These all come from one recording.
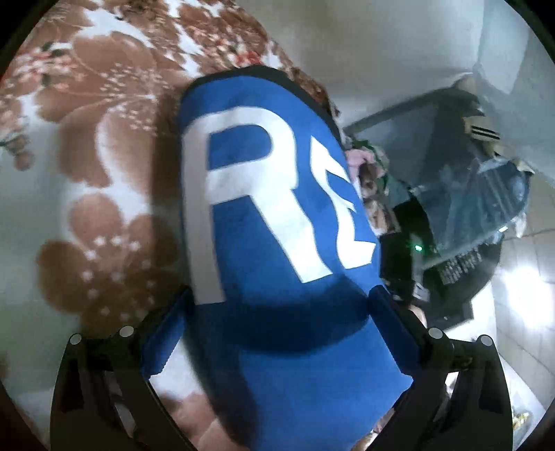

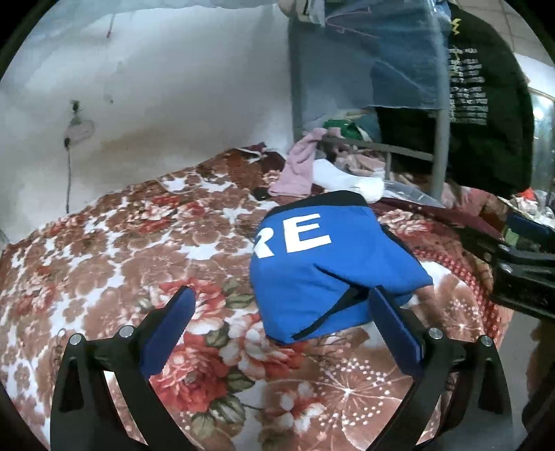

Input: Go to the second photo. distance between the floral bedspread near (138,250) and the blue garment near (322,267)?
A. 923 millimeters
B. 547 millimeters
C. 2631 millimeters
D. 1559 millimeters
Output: B. 547 millimeters
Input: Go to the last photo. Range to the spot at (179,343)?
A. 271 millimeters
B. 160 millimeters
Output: A. 271 millimeters
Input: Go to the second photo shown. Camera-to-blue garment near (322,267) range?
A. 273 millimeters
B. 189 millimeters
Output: A. 273 millimeters
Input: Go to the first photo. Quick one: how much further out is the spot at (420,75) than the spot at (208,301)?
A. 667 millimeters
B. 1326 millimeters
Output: A. 667 millimeters
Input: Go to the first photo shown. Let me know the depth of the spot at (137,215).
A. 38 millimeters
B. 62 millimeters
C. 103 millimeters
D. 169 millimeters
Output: C. 103 millimeters
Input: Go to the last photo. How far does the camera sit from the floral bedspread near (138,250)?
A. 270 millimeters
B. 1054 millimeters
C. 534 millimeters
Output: C. 534 millimeters
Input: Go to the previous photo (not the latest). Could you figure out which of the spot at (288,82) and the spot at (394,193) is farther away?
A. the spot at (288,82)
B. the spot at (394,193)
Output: B. the spot at (394,193)
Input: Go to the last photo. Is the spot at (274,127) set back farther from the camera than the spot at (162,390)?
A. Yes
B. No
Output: A. Yes
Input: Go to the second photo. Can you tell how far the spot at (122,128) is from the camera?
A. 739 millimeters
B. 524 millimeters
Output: A. 739 millimeters
